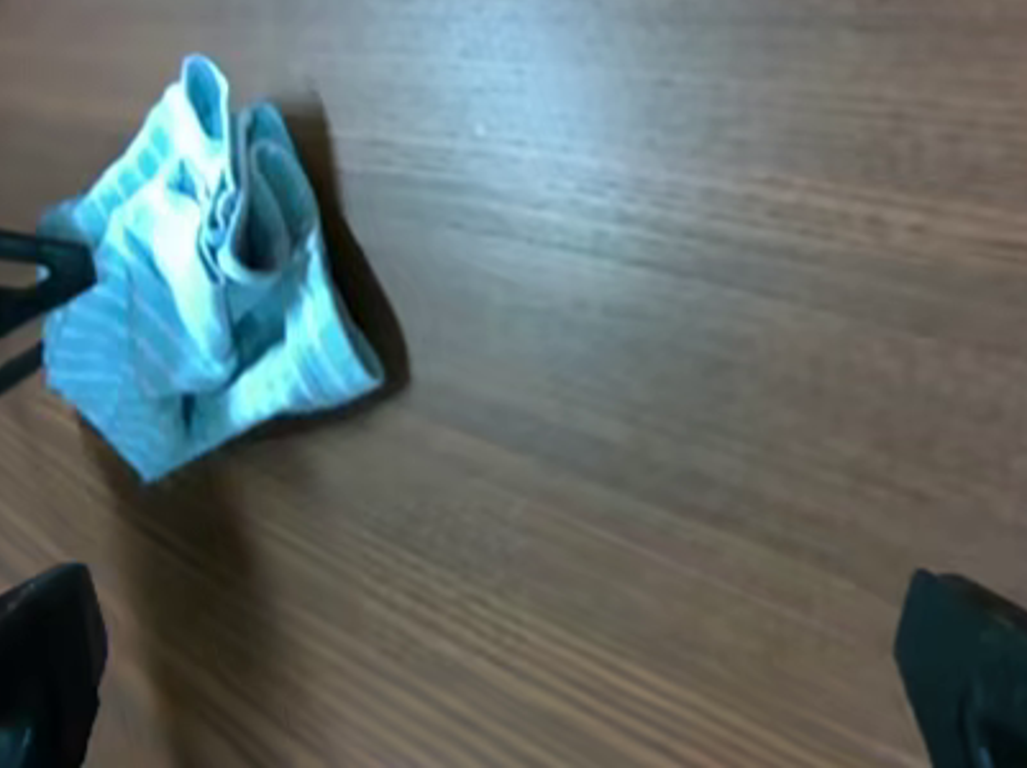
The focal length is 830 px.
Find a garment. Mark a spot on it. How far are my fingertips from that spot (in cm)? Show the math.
Where the fingertips would meet: at (518, 609), depth ≈ 9.5 cm
Garment: at (206, 344), depth ≈ 29.5 cm
Forward = object depth - fingertip depth = 29.5 - 9.5 = 20.0 cm
Right of the fingertips ≈ -11.1 cm
Down from the fingertips ≈ -2.1 cm
Distance = sqrt(forward^2 + right^2 + down^2) = sqrt(20.0^2 + (-11.1)^2 + (-2.1)^2) = 23.0 cm
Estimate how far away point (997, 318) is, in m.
0.188
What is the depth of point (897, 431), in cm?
19.9
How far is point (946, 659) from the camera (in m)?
0.086
